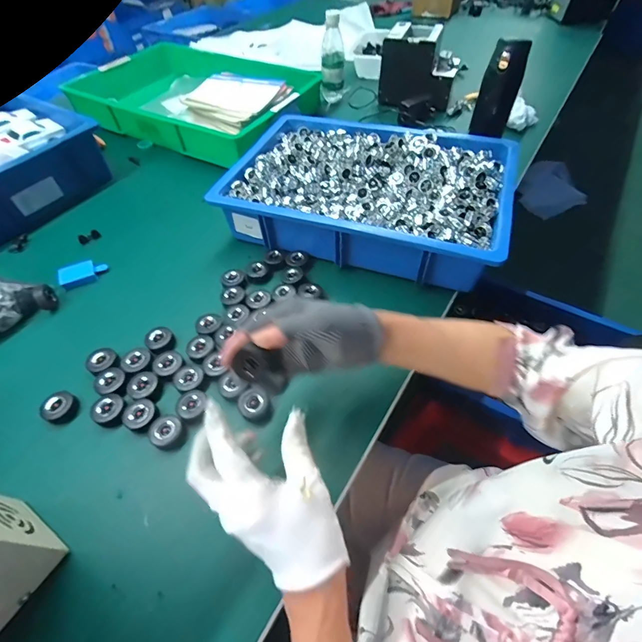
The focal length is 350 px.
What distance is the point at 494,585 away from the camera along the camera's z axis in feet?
0.858

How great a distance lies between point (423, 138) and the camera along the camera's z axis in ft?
1.922

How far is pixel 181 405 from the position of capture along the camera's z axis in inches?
16.44

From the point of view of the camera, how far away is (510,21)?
1.261m

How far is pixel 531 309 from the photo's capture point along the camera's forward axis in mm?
752

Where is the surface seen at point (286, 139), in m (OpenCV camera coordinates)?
(-0.065, -0.344, 0.664)

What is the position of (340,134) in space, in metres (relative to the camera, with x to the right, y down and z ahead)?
(0.035, -0.344, 0.644)

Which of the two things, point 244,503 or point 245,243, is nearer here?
point 244,503

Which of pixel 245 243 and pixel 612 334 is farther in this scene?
pixel 612 334

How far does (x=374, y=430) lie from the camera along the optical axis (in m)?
0.439

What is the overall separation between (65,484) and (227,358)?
9.74 inches

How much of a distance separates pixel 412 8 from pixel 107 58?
1860mm

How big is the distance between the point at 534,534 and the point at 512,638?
0.231 feet

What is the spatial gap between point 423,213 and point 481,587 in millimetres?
450

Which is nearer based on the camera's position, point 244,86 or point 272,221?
point 272,221

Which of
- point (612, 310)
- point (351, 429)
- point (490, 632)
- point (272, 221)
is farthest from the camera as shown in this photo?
point (612, 310)

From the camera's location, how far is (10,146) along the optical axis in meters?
0.603

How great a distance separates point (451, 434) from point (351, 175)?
0.531 metres

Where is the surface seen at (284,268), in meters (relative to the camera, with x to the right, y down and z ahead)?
(-0.058, -0.082, 0.552)

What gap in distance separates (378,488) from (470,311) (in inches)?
17.98

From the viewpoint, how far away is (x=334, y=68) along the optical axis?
850 millimetres

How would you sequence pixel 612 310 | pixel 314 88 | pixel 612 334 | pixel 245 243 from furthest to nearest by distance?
1. pixel 612 310
2. pixel 314 88
3. pixel 612 334
4. pixel 245 243

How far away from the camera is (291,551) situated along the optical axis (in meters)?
0.252
